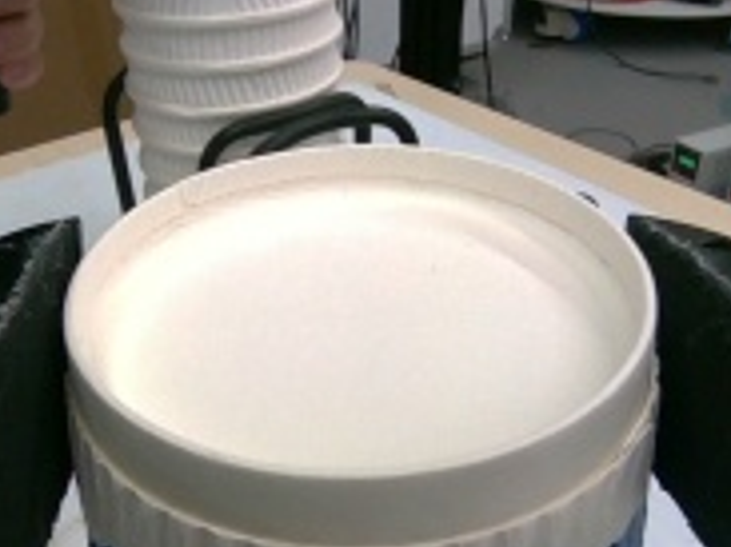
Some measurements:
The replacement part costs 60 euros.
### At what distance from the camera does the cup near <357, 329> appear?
91 mm.

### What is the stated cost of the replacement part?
The replacement part costs 60 euros.

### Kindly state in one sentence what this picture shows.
The picture shows a round, cream-coloured object with a raised rim between two dark gripper jaws, with a ribbed white stack behind it.

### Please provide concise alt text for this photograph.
Pale round object with a raised rim between dark gripper jaws above a work surface.

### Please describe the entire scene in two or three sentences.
A round, cream-coloured object with a raised rim and a ribbed side occupies the foreground, positioned between two dark gripper jaws. Behind it stand a ribbed white stack and some black, bent rod-like pieces on a pale work surface with a light wooden edge. A grey floor, cables and a device with a small green display are visible in the background.

